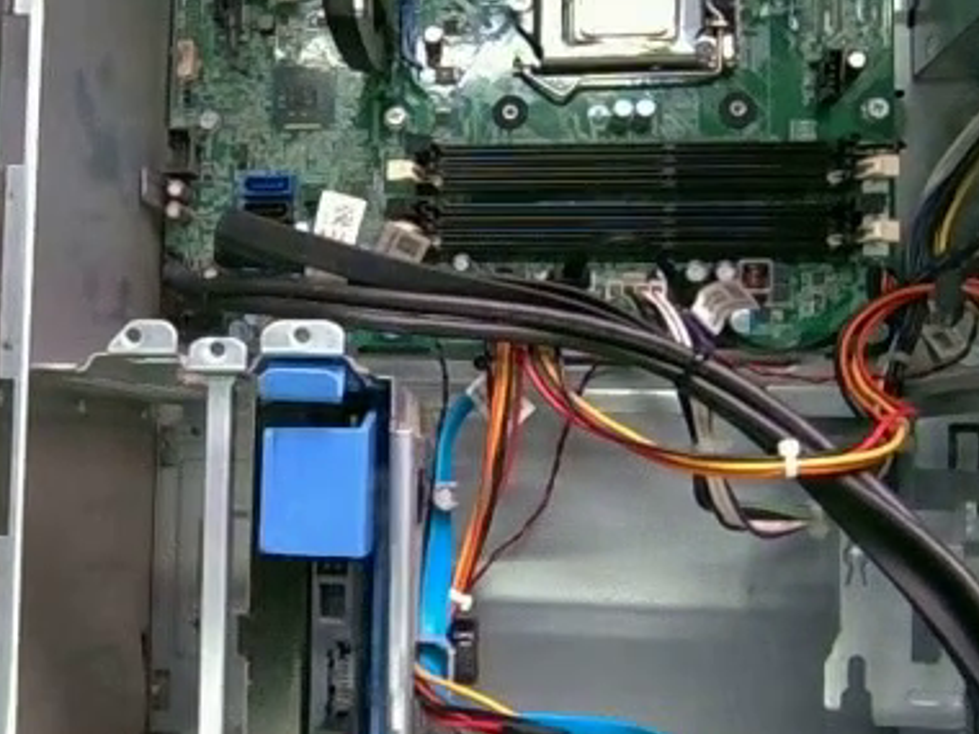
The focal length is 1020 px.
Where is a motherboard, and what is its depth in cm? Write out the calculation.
Pixel: (557, 29)
Edge pixels: (173, 63), (895, 63)
Apparent size = 895 − 173 = 722 px
Real size ≈ 24.2 cm
Distance from the camera = focal length × real size / apparent size = 1020 × 24.2 / 722 = 34.2 cm
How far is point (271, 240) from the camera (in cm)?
28.6
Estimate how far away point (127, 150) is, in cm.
32.7
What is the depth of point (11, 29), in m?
0.21
